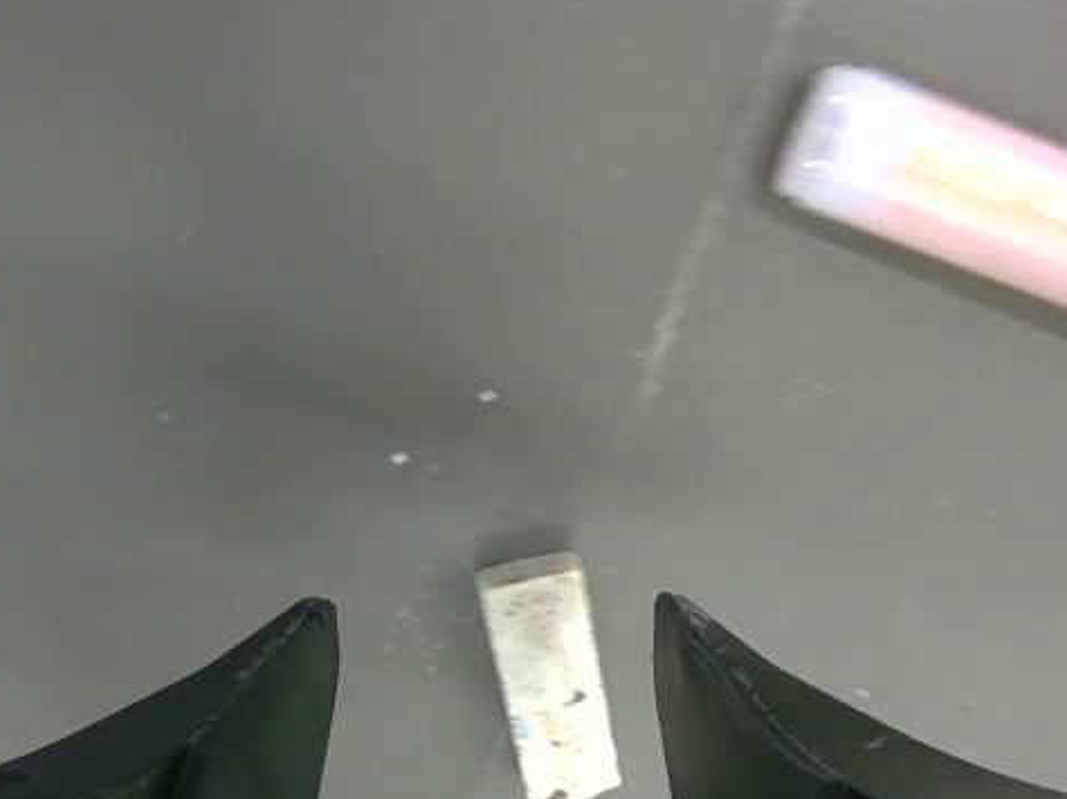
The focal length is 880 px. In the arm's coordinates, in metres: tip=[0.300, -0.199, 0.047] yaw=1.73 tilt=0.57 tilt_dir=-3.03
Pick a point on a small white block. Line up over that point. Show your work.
Small white block: pixel (535, 595)
Spot straight below the gripper: (488, 551)
Offset right in the picture ≈ 0.009 m
Offset up in the picture ≈ -0.007 m
Picture right, in the arm's axes = (cos(yaw), sin(yaw)) = (cos(1.73), sin(1.73)) = (-0.159, 0.987)
Picture up, in the arm's axes = (-sin(yaw), cos(yaw)) = (-0.987, -0.159)
Move = offset right × picture right + offset up × picture up = 0.009 × (-0.159, 0.987) + (-0.007) × (-0.987, -0.159) = (0.005, 0.010) m
New position = tip + move = (0.300, -0.199) + (0.005, 0.010) = (0.305, -0.189) m
Length of the move = √(0.005² + 0.010²) = 0.011 m
Lined up before moving (within 0.02 m)? 0.011 < 0.02, so yes
